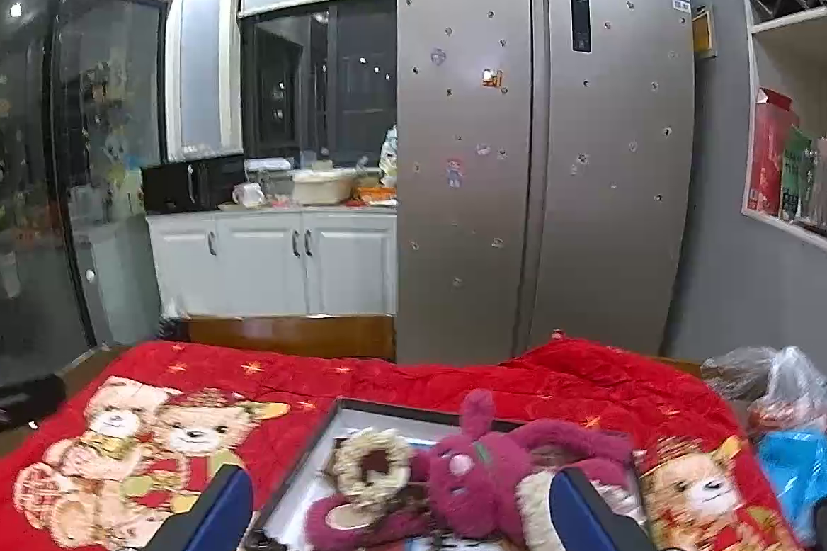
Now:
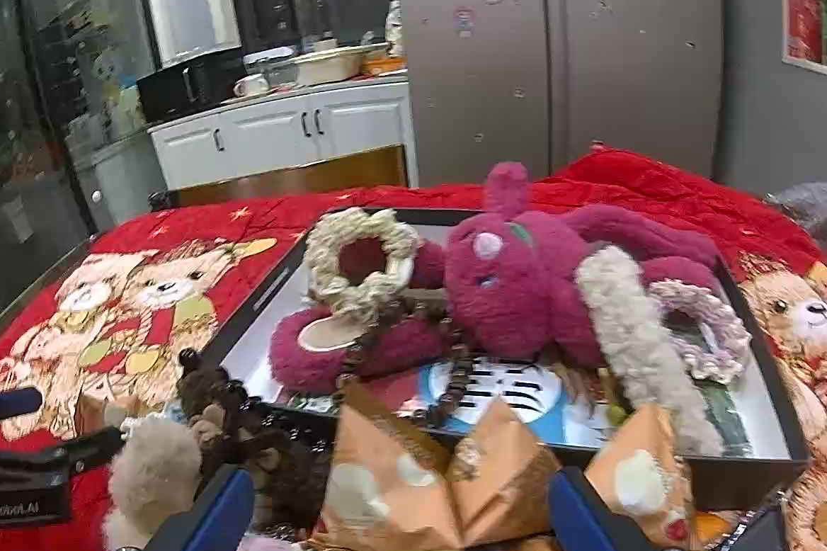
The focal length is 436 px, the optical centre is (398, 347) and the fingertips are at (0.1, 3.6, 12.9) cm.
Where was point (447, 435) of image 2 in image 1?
out of view
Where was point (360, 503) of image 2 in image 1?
out of view
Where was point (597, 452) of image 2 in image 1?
out of view
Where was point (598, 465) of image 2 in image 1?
out of view
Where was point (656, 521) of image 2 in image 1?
out of view
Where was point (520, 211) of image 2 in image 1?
[484, 432]
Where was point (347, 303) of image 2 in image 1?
[364, 500]
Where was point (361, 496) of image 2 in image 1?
out of view
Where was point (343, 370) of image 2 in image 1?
[359, 544]
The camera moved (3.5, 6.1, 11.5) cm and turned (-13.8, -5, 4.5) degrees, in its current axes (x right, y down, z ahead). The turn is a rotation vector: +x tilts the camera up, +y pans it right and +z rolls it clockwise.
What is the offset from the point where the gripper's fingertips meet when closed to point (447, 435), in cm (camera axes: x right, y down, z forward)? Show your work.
Match in image 1: out of view, so can't triangulate
Estimated depth ≈ 16.6 cm
Right of the camera = (x − centre x) × depth ÷ focal length = (447 − 398) × 16.6 ÷ 436 = 1.9 cm
Down from the camera = (y − centre y) × depth ÷ focal length = (435 − 347) × 16.6 ÷ 436 = 3.4 cm
Offset = (right, down, depth) − fingertips = (1.9, 3.4, 16.6) − (0.1, 3.6, 12.9) = (1.8, -0.2, 3.7) cm
Between the fingers? no
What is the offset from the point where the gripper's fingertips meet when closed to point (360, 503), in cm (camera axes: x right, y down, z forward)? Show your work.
Match in image 1: out of view, so can't triangulate
Estimated depth ≈ 12.3 cm
Right of the camera ≈ -1.1 cm
Down from the camera ≈ 4.6 cm
Offset = (right, down, depth) − fingertips = (-1.1, 4.6, 12.3) − (0.1, 3.6, 12.9) = (-1.2, 1.0, -0.6) cm
Between the fingers? yes
